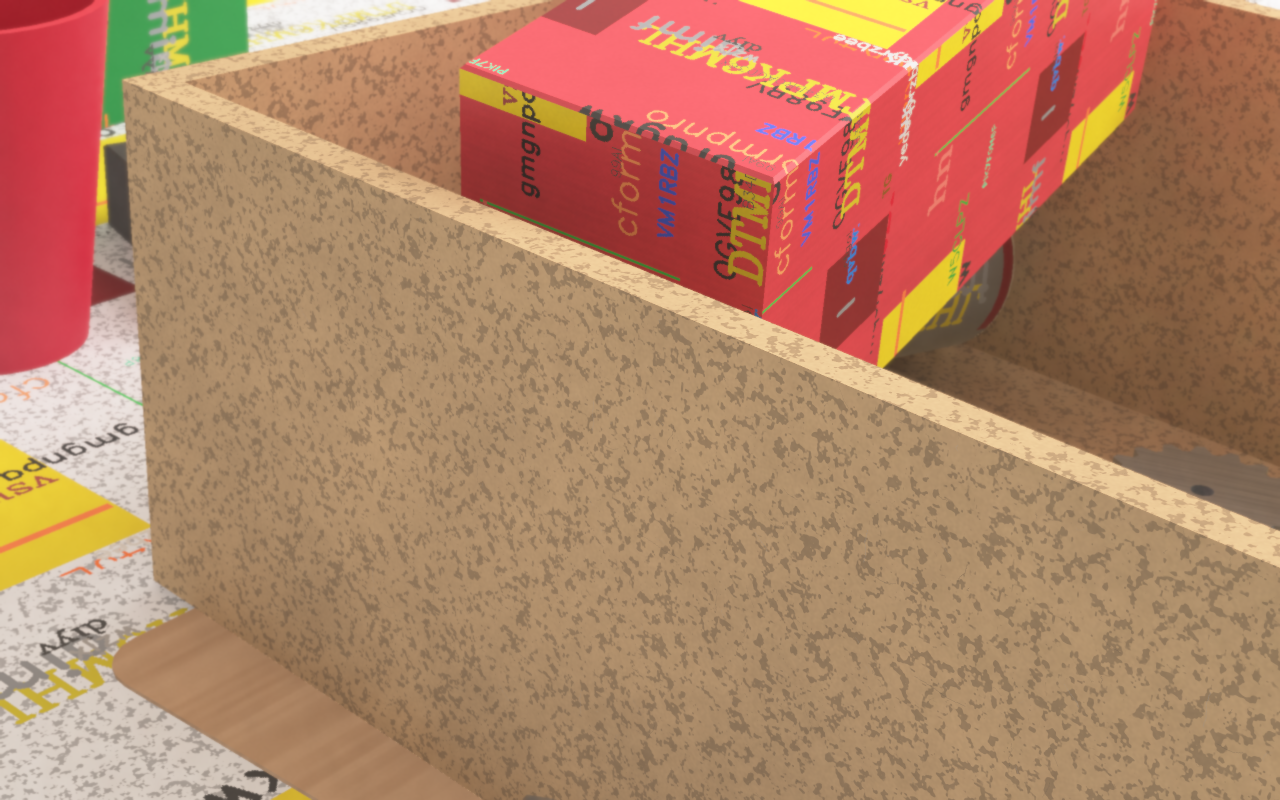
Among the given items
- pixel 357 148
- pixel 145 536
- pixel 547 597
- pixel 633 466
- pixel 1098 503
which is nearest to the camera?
pixel 1098 503

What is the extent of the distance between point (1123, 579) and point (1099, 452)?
27.5cm

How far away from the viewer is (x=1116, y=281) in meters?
0.569

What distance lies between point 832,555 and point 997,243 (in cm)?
17.0

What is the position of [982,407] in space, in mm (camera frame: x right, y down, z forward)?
(96, 2, 574)

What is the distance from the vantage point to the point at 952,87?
1.343 ft

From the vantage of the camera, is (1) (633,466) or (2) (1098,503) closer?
(2) (1098,503)

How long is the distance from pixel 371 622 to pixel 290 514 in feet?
0.097

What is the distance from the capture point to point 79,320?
0.584m

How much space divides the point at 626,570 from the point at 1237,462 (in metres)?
0.233

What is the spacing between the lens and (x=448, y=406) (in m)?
0.379

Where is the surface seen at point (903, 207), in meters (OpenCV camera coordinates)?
(0.053, -0.038, 0.411)

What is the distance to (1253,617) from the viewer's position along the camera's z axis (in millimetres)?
271

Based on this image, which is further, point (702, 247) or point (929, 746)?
point (702, 247)

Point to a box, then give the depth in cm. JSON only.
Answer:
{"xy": [799, 142], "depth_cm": 36.3}

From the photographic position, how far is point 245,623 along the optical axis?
17.85 inches

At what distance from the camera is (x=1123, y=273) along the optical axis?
567mm

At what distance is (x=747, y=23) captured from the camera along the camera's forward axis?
398mm
